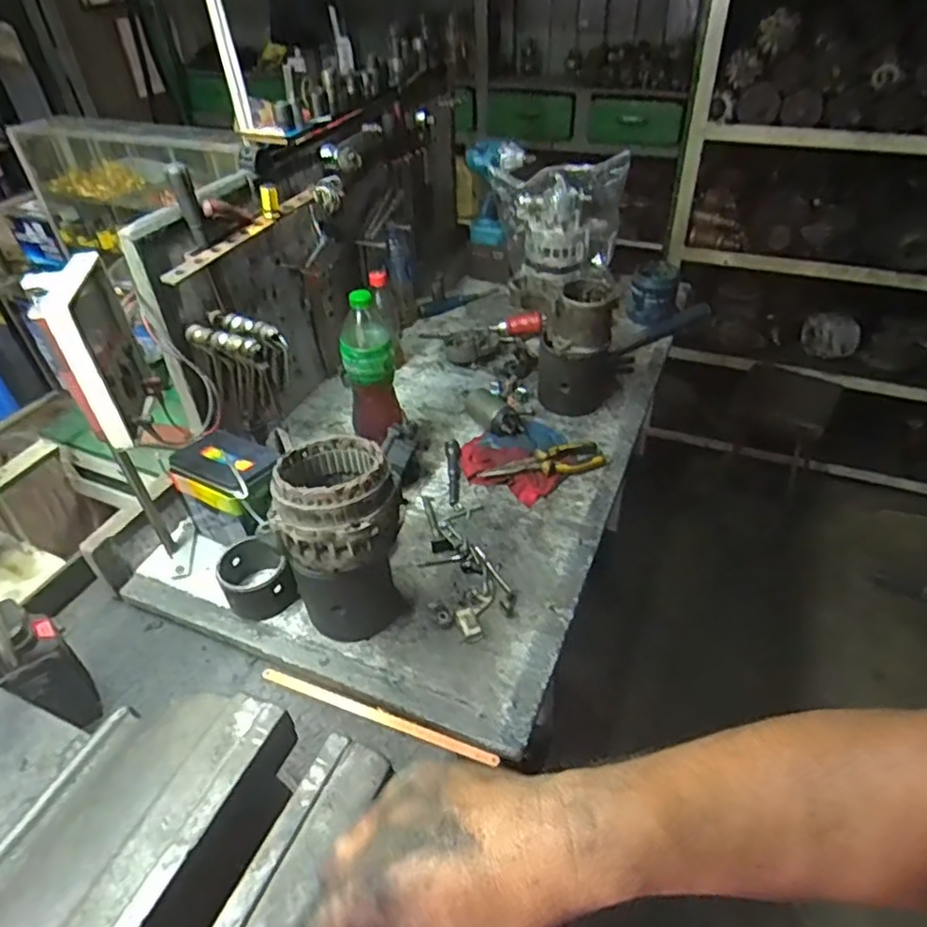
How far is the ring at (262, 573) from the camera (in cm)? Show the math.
Endpoints: (239, 542), (274, 617)
True size ≈ 10.7 cm
Size in pixels = √((274 − 239)² + (617 − 542)²) = 83 px
Focal length ≈ 640 px
Distance = focal length × true size ÷ size in pixels = 640 × 10.7 ÷ 83 = 82.5 cm
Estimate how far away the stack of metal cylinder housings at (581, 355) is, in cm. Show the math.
Endpoints: (577, 279), (577, 416)
True size ≈ 23.2 cm
Size in pixels = 416 − 279 = 137 px
Distance = focal length × true size ÷ size in pixels = 640 × 23.2 ÷ 137 = 108.4 cm
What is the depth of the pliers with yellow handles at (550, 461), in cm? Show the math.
Endpoints: (476, 476), (604, 455)
True size ≈ 20.3 cm
Size in pixels = √((604 − 476)² + (476 − 455)²) = 130 px
Distance = focal length × true size ÷ size in pixels = 640 × 20.3 ÷ 130 = 99.9 cm
